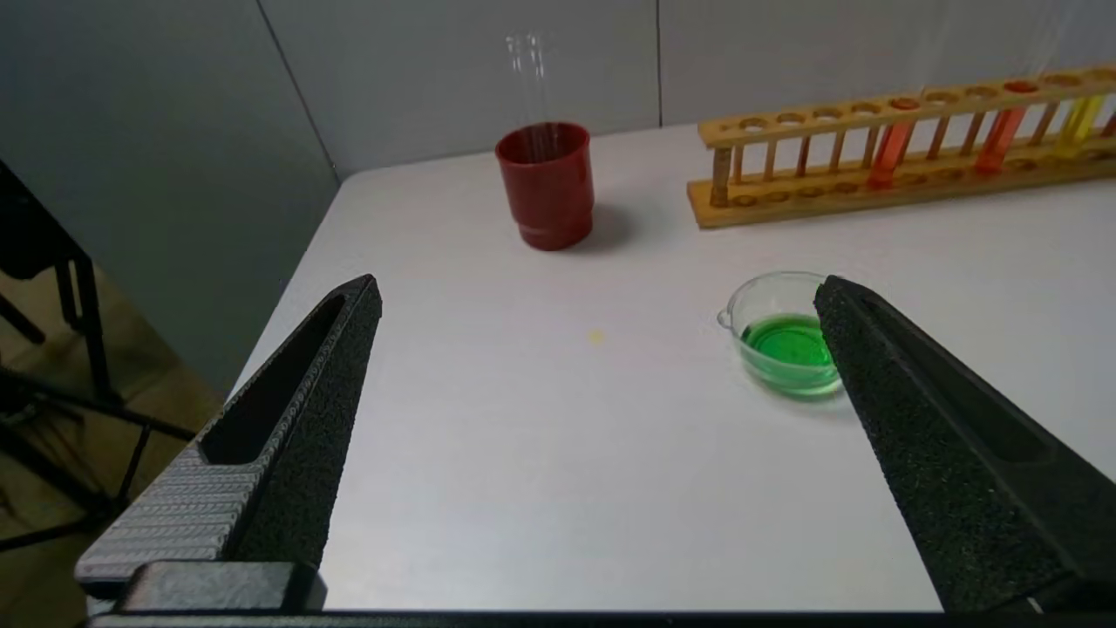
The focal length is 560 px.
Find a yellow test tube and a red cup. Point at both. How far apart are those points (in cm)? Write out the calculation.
Yellow test tube: pixel (1086, 107), depth ≈ 44.7 cm
Red cup: pixel (547, 223), depth ≈ 49.0 cm
Offset in the image plane ≈ 44.0 cm
Depth offset = 49.0 − 44.7 = 4.3 cm
Distance = √(offset in the image plane² + depth offset²) = √(44.0² + 4.3²) = 44.2 cm
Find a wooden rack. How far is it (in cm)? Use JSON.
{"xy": [881, 180], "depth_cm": 48.9}
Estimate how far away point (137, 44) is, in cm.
60.2
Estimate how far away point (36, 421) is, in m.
1.524
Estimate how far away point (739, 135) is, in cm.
44.4
